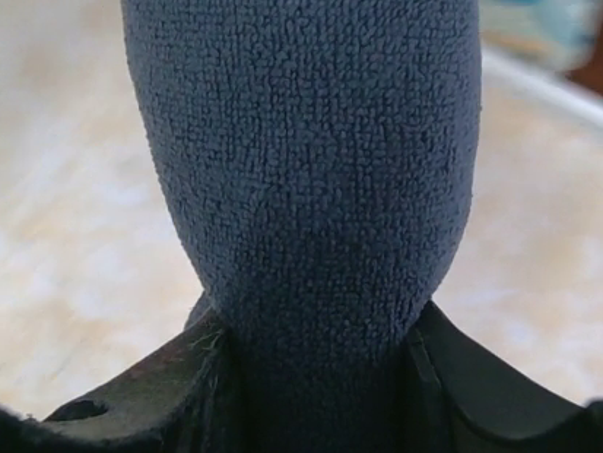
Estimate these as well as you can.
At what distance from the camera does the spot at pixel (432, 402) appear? 3.0 in
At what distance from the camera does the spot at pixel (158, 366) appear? 3.6 in
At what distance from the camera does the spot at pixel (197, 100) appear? 3.6 in
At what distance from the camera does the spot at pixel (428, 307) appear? 4.4 in
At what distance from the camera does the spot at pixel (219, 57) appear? 3.4 in
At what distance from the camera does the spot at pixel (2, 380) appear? 11.3 in
